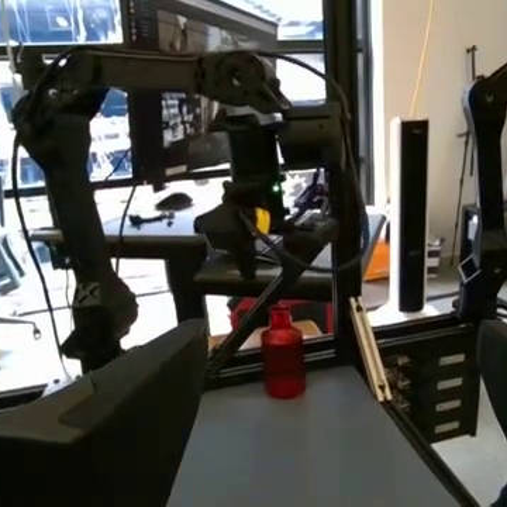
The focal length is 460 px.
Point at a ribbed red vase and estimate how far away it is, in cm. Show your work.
Position in the image: (282, 351)
Opposite edges: (278, 303), (286, 399)
Span in pixels = √((286 − 278)² + (399 − 303)²) = 96 px
Actual span ≈ 13.2 cm
Depth = focal length × actual span / span in pixels = 460 × 13.2 / 96 = 63.2 cm
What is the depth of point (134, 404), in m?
0.07
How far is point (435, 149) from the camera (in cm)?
360.9
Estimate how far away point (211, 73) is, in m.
0.49
